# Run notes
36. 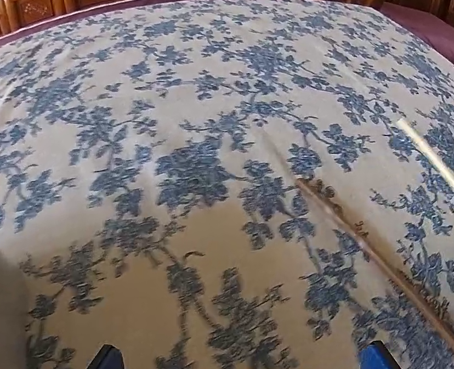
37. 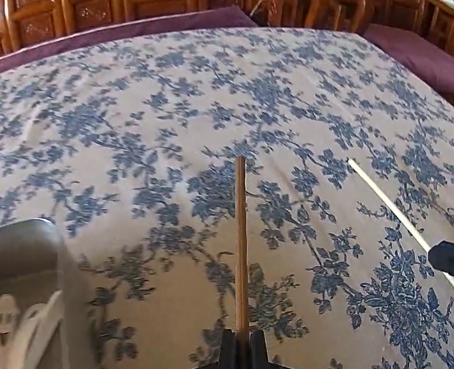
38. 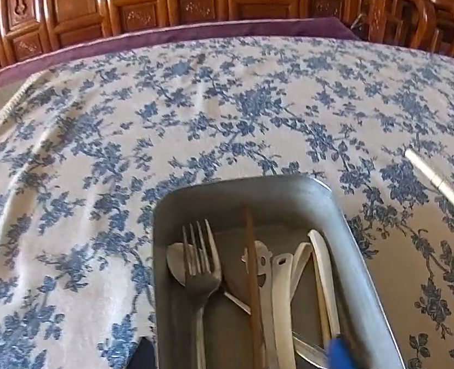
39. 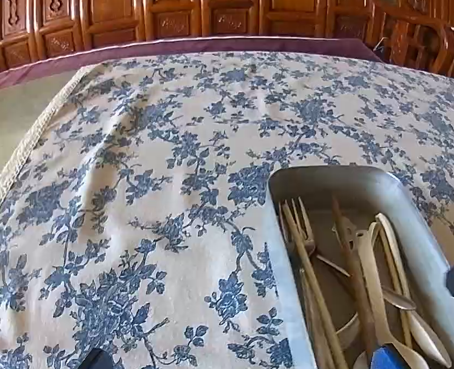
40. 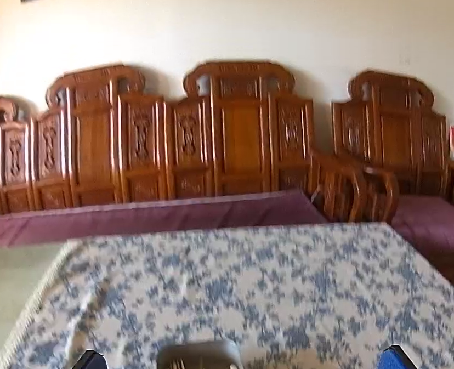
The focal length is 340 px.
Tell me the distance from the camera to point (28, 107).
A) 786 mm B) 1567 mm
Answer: B
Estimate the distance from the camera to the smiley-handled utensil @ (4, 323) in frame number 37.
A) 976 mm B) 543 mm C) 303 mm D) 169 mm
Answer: D
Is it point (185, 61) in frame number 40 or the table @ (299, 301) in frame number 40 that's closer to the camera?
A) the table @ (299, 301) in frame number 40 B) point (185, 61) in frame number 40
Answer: A
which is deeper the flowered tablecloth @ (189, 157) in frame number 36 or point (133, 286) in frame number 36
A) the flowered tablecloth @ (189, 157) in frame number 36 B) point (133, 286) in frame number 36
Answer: A
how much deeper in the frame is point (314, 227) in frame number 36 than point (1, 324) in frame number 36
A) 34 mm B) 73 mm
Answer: B
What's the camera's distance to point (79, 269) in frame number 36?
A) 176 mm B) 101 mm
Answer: A
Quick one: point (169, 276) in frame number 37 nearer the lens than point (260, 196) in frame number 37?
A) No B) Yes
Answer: B
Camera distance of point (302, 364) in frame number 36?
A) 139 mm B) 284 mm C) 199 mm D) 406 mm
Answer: A
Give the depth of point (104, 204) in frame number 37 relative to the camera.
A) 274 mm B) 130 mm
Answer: A
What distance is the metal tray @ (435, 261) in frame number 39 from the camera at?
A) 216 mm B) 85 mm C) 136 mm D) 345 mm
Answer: A
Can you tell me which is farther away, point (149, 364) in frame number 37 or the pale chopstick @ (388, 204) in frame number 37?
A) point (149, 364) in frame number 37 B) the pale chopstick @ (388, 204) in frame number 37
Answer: B
